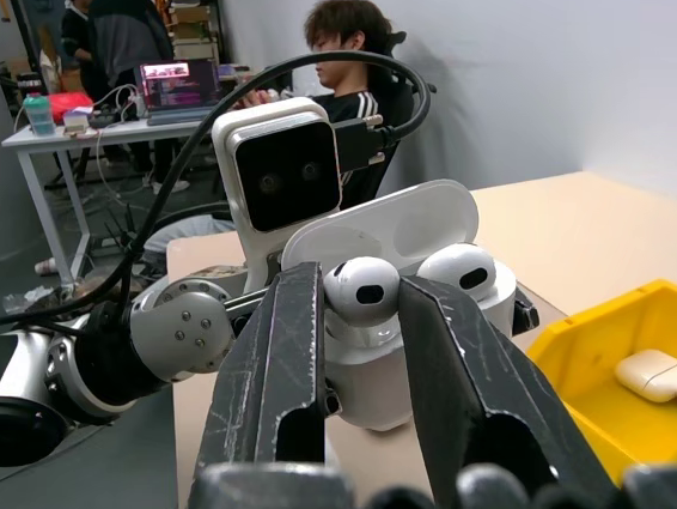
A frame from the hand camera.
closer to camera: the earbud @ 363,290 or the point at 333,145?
earbud @ 363,290

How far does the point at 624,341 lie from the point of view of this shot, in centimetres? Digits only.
37.3

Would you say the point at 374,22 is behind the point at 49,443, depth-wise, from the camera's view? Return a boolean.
True

